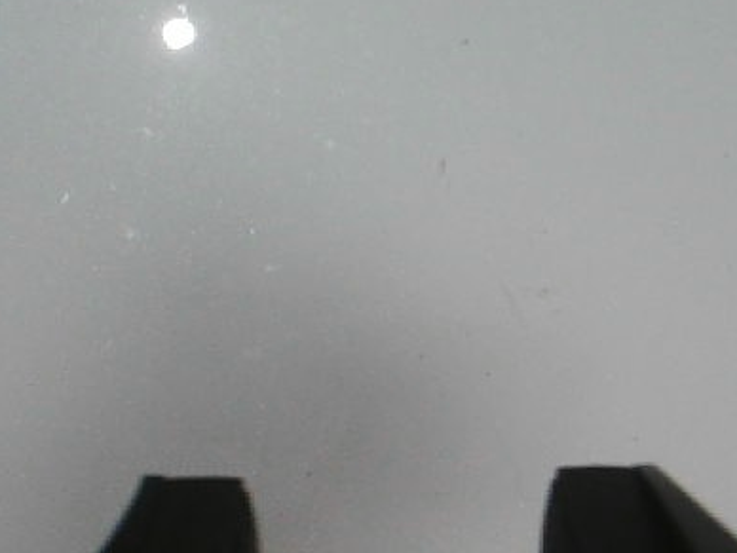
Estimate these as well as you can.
Query: What is the depth value of pixel column 365, row 177? Answer in centimetres. Just the number.
Result: 36.0
Query: What is the direct line distance between pixel column 534, row 223 and pixel column 365, row 177? Answer in centimetres. Just the number.
Result: 6.7
Query: Where along the depth axis is pixel column 359, row 152, counting from the camera? Answer in centimetres. Just the number.
Result: 36.4
Query: For this image, determine the depth of pixel column 371, row 542. Answer in centimetres. Just the number.
Result: 32.1
Query: pixel column 0, row 411 further than 73 cm from cam
Yes or no?
Result: No
